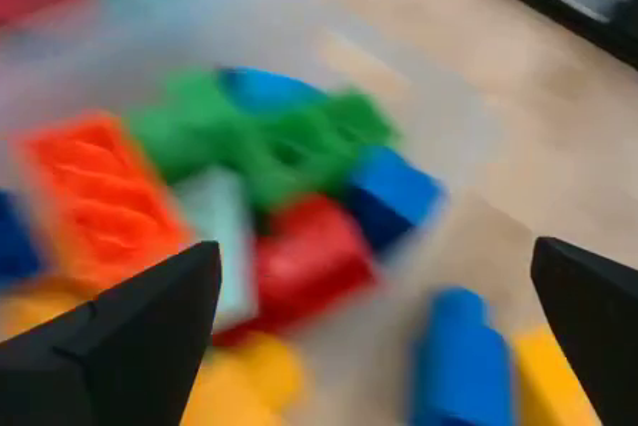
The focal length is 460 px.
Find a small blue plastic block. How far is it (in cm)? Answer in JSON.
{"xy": [461, 380], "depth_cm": 18.2}
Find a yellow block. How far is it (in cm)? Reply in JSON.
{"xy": [557, 405], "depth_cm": 18.7}
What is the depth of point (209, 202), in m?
0.175
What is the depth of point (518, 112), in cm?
35.0
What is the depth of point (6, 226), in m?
0.143
